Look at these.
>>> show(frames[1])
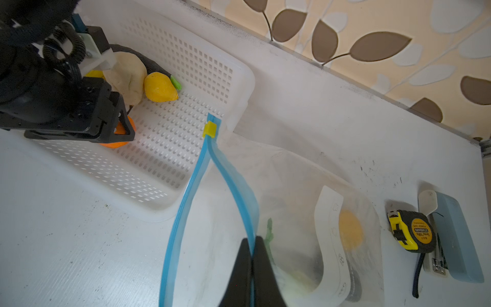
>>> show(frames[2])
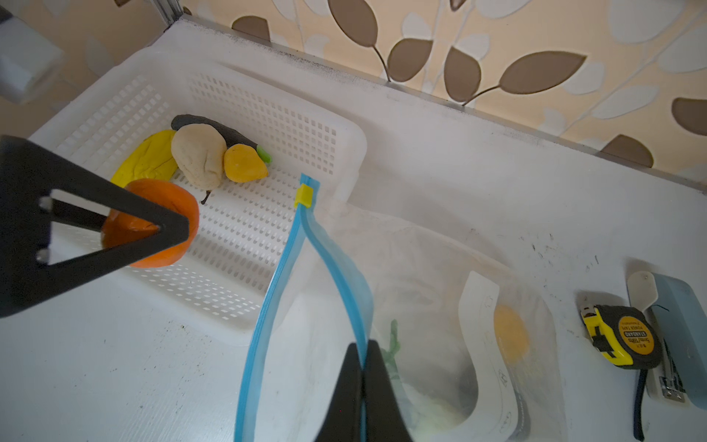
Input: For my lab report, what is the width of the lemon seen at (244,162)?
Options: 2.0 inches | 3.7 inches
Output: 2.0 inches
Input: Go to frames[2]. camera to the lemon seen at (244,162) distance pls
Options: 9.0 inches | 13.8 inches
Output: 13.8 inches
